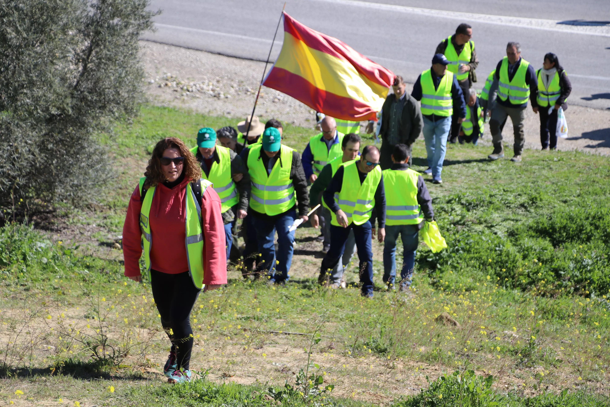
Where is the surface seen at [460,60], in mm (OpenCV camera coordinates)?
(3118, -2867, 23797)

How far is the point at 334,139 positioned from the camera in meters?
17.6

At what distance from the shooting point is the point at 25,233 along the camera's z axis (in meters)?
15.2

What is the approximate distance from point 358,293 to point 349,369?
4430 mm

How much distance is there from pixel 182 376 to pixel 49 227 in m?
9.70

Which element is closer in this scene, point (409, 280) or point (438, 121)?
point (409, 280)

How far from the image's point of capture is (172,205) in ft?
29.4

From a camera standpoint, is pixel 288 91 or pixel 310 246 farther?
pixel 310 246

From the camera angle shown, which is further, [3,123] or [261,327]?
[3,123]

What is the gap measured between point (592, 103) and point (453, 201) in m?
12.4

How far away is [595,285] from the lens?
16.3m

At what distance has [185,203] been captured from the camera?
8969 millimetres

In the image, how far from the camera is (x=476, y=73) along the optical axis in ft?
108

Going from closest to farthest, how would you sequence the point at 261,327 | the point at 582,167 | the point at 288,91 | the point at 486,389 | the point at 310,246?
the point at 486,389, the point at 261,327, the point at 288,91, the point at 310,246, the point at 582,167

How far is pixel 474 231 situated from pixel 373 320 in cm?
584

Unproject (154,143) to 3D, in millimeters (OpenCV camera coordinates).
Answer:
(-3050, -1223, 24078)

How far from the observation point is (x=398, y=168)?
1501 cm

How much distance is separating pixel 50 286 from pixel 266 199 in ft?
9.75

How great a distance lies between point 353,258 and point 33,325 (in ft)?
24.9

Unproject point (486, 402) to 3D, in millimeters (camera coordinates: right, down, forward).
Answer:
(1370, 1500, 8937)

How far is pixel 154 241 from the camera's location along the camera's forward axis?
912cm

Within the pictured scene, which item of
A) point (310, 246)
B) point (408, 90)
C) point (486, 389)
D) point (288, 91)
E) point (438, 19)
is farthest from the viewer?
point (438, 19)

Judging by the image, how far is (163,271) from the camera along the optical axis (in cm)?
925
